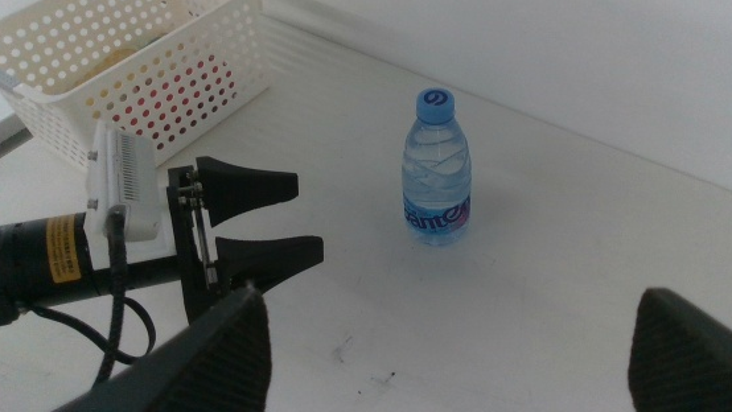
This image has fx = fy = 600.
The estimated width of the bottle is 6.1 centimetres.
